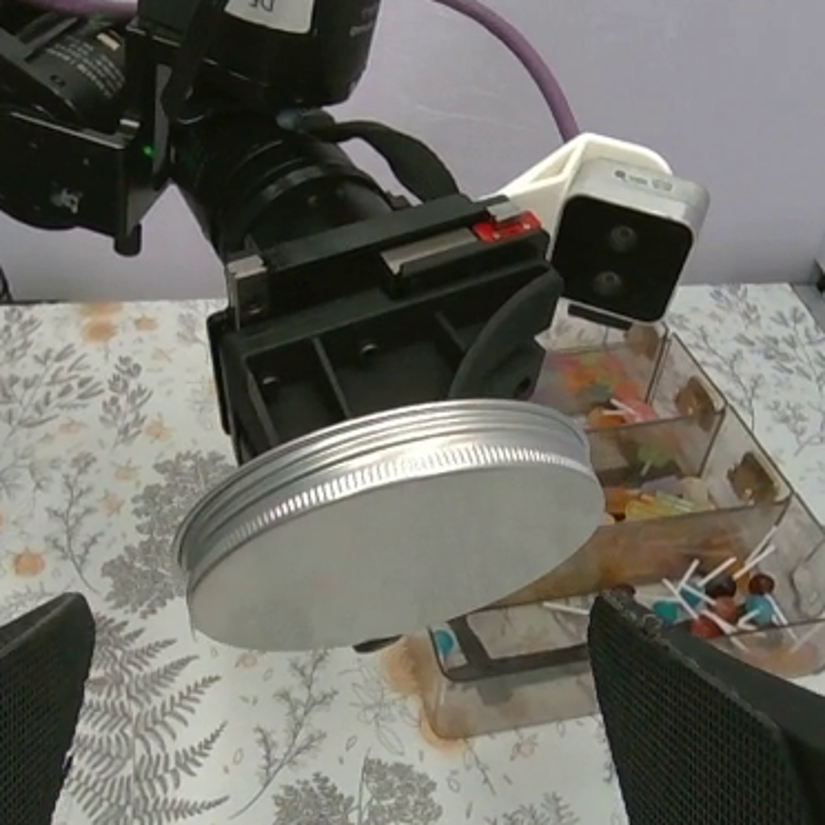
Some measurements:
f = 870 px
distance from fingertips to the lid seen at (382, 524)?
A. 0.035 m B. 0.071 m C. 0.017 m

C.

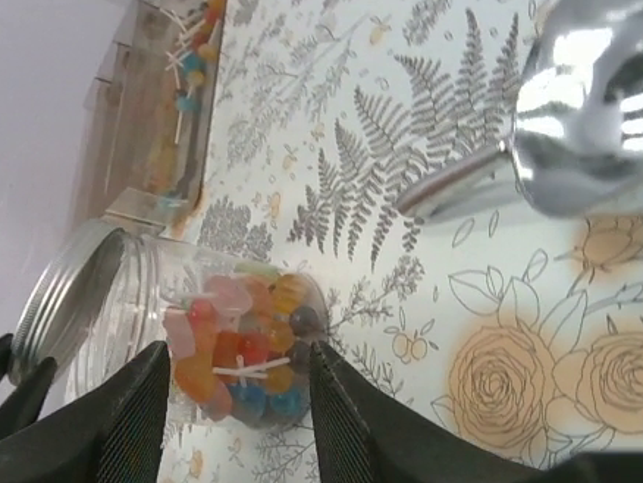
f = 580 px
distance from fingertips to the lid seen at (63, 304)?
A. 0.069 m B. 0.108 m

B.

